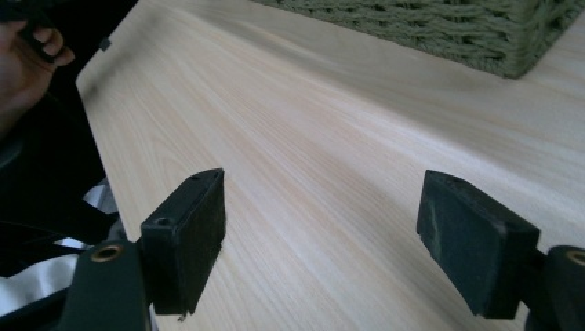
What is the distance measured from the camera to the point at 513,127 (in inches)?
5.52

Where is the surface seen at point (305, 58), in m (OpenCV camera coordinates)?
(0.011, -0.085, 0.237)

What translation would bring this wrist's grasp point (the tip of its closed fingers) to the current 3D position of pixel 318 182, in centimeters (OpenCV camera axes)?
(0.7, 0.4, 7.2)

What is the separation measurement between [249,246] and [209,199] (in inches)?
4.57

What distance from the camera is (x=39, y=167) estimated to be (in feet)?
1.525

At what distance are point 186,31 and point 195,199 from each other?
0.365 m

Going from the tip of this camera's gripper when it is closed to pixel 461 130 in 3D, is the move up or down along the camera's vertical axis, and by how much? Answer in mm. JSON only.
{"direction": "up", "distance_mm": 24}

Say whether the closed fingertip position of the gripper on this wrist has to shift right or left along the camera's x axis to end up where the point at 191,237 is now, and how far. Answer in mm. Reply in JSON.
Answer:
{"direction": "left", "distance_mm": 33}

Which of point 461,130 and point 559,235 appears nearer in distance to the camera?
point 559,235

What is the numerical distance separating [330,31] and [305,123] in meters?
0.083

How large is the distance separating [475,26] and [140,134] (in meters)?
0.319

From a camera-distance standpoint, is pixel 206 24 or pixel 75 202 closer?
pixel 206 24

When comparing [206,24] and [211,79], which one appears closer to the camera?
[211,79]

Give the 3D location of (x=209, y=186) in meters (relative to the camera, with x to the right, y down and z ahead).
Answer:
(-0.024, 0.006, 0.086)

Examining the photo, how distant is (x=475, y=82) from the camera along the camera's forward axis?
15.9cm

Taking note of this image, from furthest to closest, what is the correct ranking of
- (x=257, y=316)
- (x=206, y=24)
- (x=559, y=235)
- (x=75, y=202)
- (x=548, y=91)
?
(x=75, y=202) → (x=206, y=24) → (x=257, y=316) → (x=548, y=91) → (x=559, y=235)

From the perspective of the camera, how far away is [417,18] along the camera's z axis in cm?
16.2

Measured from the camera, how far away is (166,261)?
6.6cm

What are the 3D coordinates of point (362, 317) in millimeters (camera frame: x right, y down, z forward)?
(33, 72, 141)

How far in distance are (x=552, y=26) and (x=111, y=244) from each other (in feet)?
0.628

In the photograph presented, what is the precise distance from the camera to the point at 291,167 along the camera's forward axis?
0.200m

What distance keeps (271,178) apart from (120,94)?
31.8 centimetres

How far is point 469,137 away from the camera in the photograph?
0.149 m

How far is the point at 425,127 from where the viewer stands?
0.535 feet

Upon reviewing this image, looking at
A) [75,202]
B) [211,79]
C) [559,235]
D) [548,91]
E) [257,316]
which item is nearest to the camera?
[559,235]

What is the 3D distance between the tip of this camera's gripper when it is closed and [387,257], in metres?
0.064

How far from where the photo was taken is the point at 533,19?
0.403 ft
